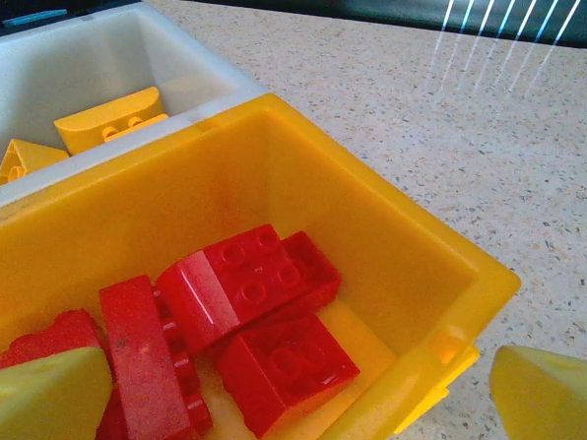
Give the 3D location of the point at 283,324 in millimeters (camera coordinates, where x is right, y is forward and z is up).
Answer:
(-4, 151, -41)

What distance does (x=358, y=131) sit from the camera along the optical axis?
0.911 feet

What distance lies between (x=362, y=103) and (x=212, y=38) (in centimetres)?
16.4

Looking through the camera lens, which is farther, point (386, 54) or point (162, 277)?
point (386, 54)

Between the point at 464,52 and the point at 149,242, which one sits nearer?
the point at 149,242

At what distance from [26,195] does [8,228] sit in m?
0.013

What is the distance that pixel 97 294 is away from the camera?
0.508ft

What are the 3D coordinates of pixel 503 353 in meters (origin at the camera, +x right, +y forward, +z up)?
(0.049, 0.088, -0.031)

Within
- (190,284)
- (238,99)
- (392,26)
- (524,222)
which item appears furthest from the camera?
(392,26)

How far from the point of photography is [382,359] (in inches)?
6.56

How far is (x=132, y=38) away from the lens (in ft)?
0.715

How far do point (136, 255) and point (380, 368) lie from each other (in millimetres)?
113

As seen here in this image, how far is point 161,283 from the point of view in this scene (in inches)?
5.76

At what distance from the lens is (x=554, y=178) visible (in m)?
0.252

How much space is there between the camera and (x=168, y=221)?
0.158 m

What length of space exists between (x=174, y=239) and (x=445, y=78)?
0.276 metres

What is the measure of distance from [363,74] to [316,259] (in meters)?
0.218

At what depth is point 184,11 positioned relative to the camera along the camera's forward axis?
0.399 meters

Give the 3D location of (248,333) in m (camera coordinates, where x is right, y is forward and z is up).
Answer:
(-0.016, 0.138, -0.041)

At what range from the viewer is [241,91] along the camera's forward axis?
166mm

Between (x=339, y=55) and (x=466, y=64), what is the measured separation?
0.375 ft

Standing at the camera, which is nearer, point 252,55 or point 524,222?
point 524,222

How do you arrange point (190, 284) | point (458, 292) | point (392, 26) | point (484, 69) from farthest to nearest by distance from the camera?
point (392, 26) → point (484, 69) → point (190, 284) → point (458, 292)
